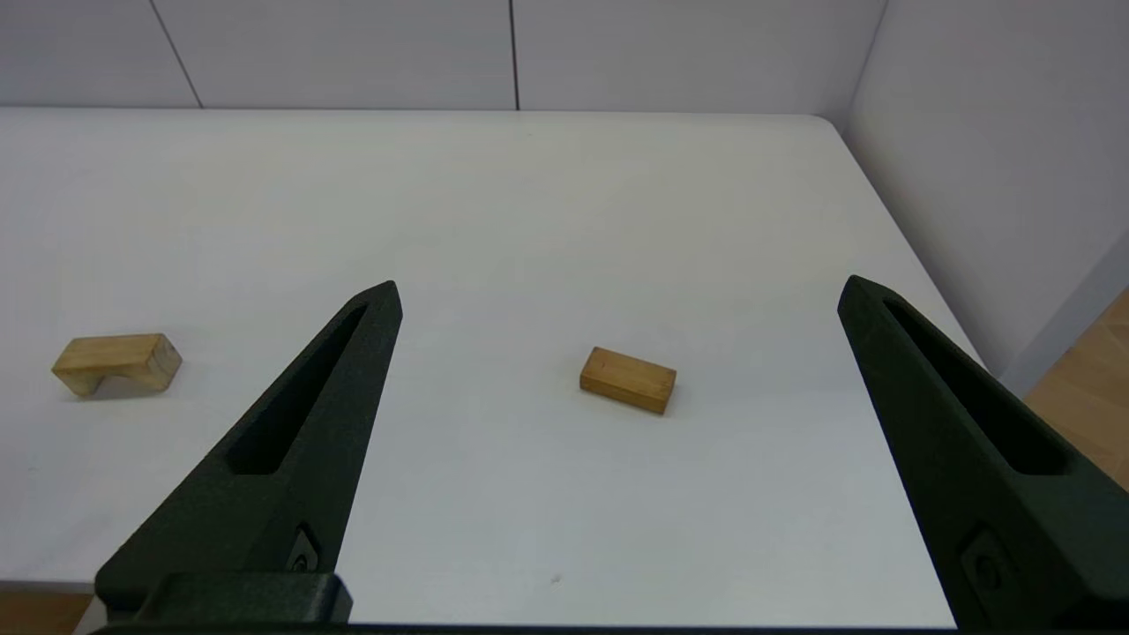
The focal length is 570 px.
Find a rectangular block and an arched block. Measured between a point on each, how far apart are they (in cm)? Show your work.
Rectangular block: pixel (628, 378), depth ≈ 35.5 cm
Arched block: pixel (114, 362), depth ≈ 36.7 cm
Gap across the image ≈ 33.3 cm
Depth gap = 36.7 − 35.5 = 1.2 cm
Total distance = √(gap across the image² + depth gap²) = √(33.3² + 1.2²) = 33.3 cm
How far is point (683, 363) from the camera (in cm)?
39.7
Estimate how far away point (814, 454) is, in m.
0.346
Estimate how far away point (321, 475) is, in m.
0.083
